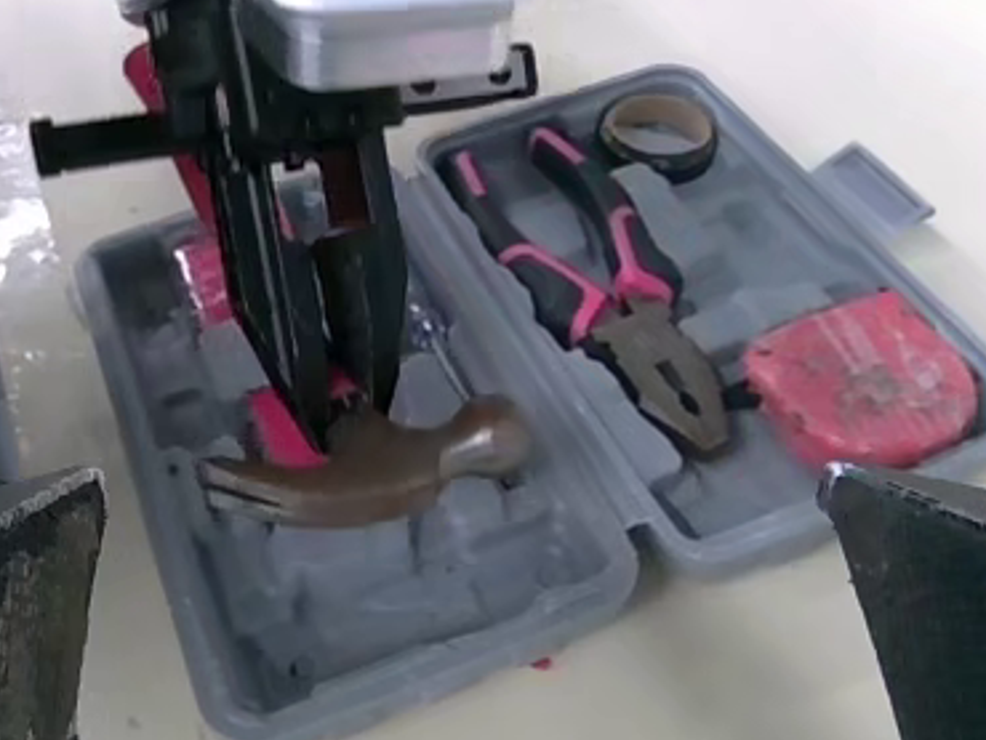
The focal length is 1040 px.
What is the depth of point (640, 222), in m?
0.345
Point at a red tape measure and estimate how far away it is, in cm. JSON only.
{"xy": [872, 379], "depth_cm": 29.0}
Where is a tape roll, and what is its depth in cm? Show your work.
Position in the image: (664, 129)
Endpoints: (605, 112), (716, 150)
Apparent size = √((716 - 605)² + (150 - 112)²) = 117 px
Physical size ≈ 4.3 cm
Depth = focal length · physical size / apparent size = 1040 · 4.3 / 117 = 38.2 cm
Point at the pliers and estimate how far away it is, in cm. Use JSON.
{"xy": [600, 299], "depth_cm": 32.3}
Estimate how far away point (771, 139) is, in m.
0.359
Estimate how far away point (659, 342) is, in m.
0.312
